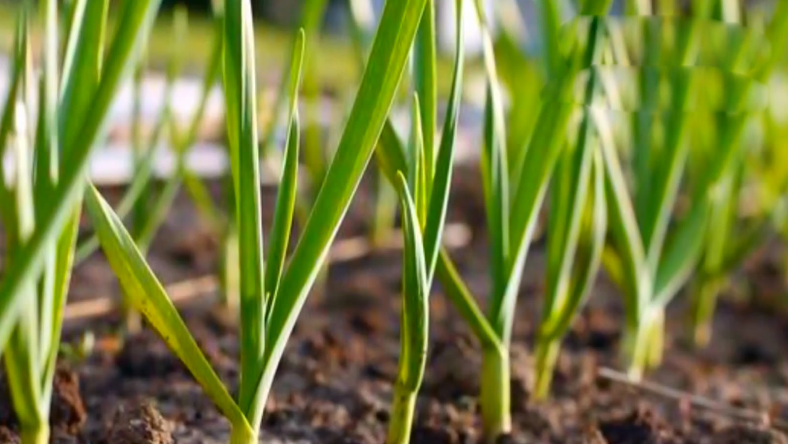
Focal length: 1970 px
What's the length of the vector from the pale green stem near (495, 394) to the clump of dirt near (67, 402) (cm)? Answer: 21.9
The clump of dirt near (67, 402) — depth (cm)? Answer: 98.8
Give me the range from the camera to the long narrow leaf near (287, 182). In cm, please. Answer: 86.9
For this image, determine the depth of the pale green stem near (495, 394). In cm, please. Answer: 102.2
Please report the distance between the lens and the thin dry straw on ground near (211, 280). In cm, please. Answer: 154.3
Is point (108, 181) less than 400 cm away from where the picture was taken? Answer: yes
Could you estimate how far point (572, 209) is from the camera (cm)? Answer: 107.5
